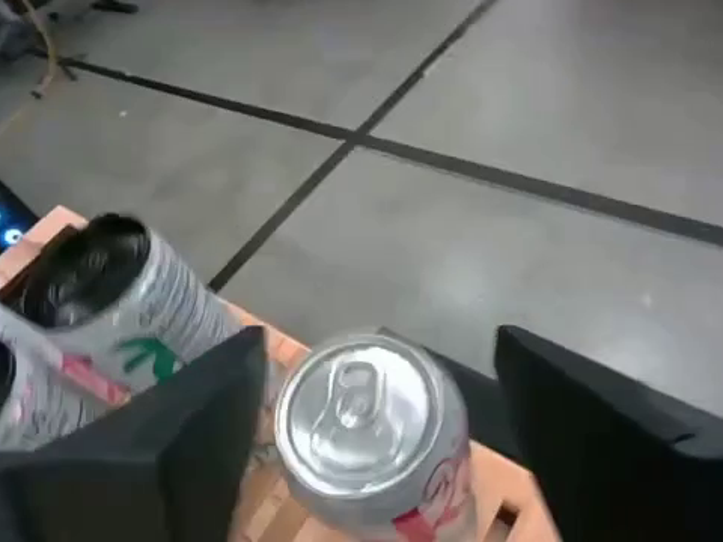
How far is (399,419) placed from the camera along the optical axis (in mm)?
146

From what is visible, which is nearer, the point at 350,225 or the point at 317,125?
the point at 350,225

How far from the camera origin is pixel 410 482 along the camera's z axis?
5.47 inches

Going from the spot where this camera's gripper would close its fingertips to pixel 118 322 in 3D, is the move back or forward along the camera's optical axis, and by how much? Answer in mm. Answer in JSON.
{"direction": "forward", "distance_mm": 59}

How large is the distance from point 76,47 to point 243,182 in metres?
2.73

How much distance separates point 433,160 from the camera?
6.212ft

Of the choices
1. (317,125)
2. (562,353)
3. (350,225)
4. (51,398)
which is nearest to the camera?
(562,353)

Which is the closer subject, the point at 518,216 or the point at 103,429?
the point at 103,429

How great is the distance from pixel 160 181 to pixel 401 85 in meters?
1.22

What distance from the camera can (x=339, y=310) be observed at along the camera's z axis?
5.167ft

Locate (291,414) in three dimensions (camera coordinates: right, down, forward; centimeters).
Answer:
(-2.2, 4.5, 15.5)

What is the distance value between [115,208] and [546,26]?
7.125 feet

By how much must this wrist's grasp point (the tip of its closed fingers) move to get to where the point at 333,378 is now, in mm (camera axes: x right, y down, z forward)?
(-16, 17, 48)

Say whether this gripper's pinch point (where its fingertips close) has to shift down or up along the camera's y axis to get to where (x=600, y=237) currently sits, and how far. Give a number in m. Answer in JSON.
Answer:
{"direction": "up", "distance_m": 0.121}

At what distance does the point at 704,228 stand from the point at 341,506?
163.9 centimetres

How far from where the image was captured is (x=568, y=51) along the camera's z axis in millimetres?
2089

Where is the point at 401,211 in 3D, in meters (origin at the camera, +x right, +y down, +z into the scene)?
(0.142, -0.215, 1.773)

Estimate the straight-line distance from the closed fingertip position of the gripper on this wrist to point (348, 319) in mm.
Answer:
1441

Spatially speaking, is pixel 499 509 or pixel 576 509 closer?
pixel 576 509

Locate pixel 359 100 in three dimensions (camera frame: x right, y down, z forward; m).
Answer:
(-0.012, -0.796, 2.270)

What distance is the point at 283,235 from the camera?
1852 millimetres

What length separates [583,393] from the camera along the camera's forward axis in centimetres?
7.7

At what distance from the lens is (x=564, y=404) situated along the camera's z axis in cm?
8.2

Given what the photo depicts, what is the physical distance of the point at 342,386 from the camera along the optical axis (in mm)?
156

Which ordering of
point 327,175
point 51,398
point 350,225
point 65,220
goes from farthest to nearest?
point 327,175 > point 350,225 > point 65,220 > point 51,398

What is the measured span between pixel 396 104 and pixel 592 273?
1.17 metres

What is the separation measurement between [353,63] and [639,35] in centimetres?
127.4
